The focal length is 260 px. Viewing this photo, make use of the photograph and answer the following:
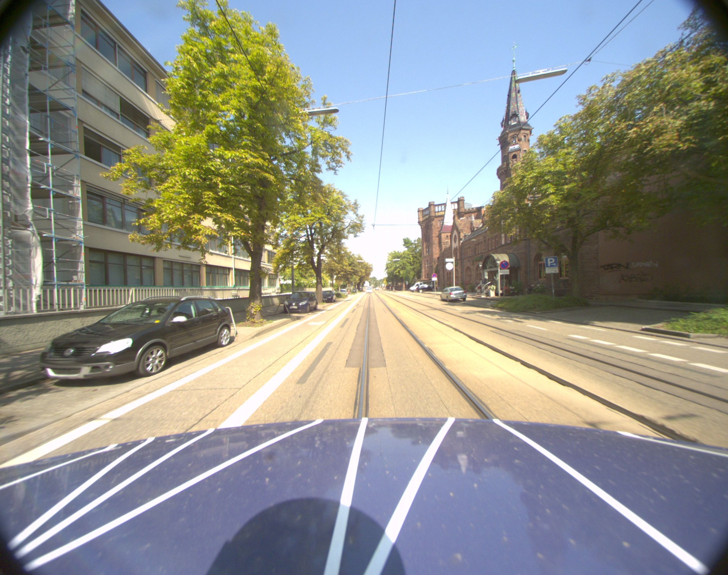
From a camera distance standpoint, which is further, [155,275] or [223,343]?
[155,275]

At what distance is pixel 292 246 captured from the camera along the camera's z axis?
25390 mm

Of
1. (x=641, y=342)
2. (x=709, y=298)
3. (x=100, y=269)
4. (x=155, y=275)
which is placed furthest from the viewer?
(x=155, y=275)

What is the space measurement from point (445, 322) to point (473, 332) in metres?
2.73

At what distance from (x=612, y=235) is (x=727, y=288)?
5973mm

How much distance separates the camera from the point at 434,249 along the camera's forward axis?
67463 millimetres

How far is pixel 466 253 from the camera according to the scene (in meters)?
39.5

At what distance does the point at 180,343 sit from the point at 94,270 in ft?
60.2

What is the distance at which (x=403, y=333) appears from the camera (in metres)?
9.16

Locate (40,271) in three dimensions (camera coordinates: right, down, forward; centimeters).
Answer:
(-1318, -76, 1036)

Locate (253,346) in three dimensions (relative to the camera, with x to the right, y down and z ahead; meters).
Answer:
(-3.53, 1.78, 8.09)

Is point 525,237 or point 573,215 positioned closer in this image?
point 573,215

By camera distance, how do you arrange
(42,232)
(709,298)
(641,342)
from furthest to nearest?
1. (709,298)
2. (42,232)
3. (641,342)

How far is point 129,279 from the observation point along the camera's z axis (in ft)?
65.1

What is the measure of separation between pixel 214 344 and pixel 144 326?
1634 mm

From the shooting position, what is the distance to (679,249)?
15.7 m

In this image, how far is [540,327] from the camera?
384 inches

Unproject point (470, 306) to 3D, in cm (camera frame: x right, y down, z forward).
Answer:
(850, 130, 2066)

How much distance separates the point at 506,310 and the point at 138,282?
1081 inches

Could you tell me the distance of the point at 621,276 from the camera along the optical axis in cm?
1697

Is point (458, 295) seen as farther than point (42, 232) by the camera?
Yes

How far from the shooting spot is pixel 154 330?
5.38 m

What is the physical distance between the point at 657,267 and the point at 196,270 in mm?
38314
